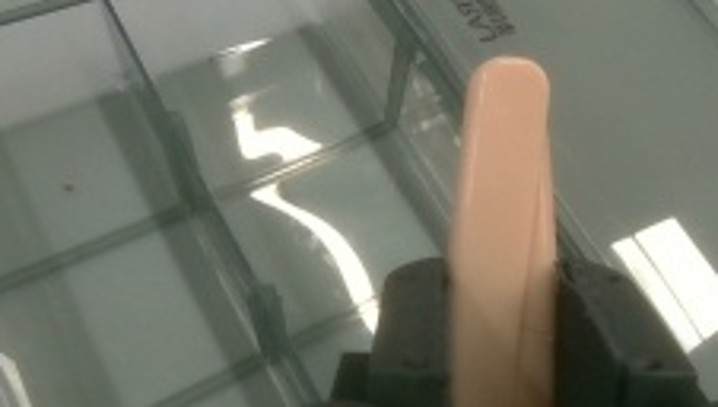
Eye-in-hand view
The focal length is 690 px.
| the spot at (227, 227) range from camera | 196 millimetres |
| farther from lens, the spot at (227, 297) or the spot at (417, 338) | The spot at (227, 297) |
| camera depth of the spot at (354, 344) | 182 millimetres |
